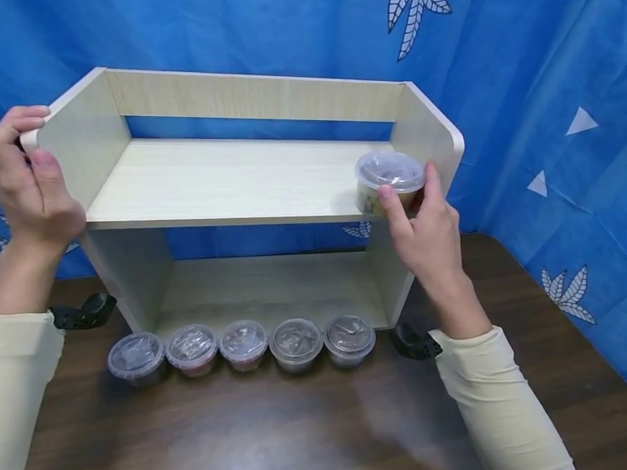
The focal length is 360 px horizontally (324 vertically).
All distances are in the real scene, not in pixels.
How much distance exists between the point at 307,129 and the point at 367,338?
14.58 inches

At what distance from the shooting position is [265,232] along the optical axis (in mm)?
711

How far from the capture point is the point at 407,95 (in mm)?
486

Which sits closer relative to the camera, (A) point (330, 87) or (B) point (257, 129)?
(A) point (330, 87)

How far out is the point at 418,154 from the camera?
0.457 m

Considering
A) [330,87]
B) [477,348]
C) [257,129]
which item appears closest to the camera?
[477,348]

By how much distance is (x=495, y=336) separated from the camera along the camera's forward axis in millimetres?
338

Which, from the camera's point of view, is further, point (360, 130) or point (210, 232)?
point (210, 232)

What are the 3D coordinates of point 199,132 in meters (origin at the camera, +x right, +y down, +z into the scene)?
(-0.165, -0.166, 0.538)

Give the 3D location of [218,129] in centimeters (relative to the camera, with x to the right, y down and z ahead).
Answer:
(-13.9, -17.2, 53.8)

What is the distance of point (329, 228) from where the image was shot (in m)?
0.739

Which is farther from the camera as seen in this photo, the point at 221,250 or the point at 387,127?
the point at 221,250

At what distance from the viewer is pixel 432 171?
37.6 centimetres

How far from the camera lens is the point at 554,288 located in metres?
0.680

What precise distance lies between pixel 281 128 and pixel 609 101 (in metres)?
0.532

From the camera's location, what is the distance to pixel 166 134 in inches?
21.07

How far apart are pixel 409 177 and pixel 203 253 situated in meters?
0.455

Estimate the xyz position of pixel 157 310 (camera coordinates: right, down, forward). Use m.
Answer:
(-0.257, 0.138, 0.624)

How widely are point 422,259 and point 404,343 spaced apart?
0.334 ft

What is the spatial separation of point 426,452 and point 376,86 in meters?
0.563

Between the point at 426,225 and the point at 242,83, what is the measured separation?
31.9 centimetres

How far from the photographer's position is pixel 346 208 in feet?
1.430

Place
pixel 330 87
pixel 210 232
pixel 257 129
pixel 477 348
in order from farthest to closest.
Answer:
pixel 210 232, pixel 257 129, pixel 330 87, pixel 477 348
